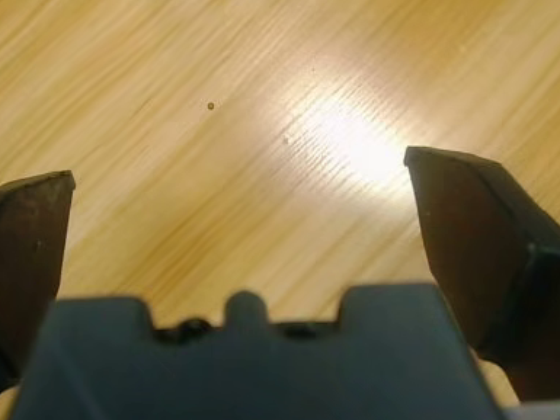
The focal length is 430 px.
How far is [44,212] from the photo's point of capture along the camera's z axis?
0.10m

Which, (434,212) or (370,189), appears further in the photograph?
(370,189)

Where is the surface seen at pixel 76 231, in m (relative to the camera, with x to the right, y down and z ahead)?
(-0.101, 0.011, 0.205)

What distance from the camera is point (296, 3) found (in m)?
0.23

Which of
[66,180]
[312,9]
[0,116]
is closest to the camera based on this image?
[66,180]

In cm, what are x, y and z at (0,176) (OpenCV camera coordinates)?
(-13.4, -1.6, 19.5)

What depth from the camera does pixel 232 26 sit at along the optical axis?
220 millimetres

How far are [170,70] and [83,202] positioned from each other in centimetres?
8.0

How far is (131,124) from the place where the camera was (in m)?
0.21

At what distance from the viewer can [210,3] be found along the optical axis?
0.709ft

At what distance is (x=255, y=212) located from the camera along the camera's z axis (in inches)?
8.95

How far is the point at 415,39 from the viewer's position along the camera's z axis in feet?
0.81

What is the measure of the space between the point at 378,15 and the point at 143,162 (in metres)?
0.15

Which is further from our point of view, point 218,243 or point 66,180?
point 218,243

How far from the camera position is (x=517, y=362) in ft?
0.29

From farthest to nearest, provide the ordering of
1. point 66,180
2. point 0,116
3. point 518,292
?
point 0,116
point 66,180
point 518,292

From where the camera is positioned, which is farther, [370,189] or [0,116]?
[370,189]

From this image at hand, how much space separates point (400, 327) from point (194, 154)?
0.587ft

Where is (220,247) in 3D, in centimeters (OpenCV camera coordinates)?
(-3.1, 2.0, 22.4)

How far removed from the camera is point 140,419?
4.4 cm

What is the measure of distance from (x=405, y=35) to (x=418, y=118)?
46 mm

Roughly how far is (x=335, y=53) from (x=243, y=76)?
52 millimetres

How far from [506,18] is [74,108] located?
0.24 metres
